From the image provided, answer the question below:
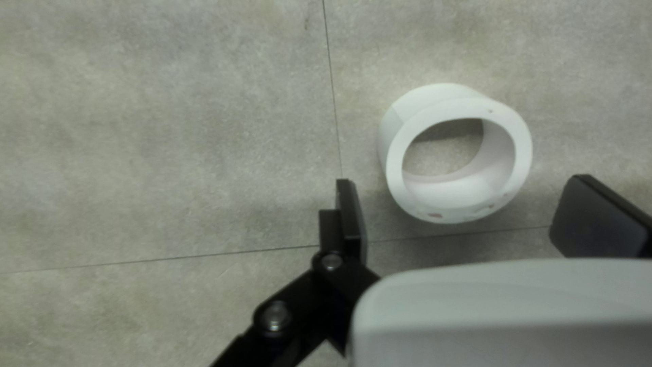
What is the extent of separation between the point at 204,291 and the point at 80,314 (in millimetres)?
96

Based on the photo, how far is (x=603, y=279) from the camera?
7.8 centimetres

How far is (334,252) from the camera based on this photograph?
11.0 cm

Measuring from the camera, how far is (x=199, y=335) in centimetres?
26.6

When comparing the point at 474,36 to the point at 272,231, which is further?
the point at 272,231

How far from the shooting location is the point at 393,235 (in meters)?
0.225

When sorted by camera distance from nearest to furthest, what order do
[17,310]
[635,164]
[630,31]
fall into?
[630,31]
[635,164]
[17,310]

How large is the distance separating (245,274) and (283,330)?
156 millimetres

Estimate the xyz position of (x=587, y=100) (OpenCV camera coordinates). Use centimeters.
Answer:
(13.5, -4.4, 18.7)

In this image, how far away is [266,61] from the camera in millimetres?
184

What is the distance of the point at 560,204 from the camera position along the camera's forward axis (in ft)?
0.491

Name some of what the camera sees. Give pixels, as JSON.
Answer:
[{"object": "white ring", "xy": [451, 198]}]

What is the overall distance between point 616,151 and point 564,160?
27 millimetres

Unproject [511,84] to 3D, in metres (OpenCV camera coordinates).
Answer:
(0.095, -0.051, 0.185)

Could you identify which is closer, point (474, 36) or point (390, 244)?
point (474, 36)

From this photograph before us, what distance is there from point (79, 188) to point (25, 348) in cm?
15.9

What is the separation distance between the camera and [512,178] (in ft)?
0.548

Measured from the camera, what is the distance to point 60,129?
0.203 m
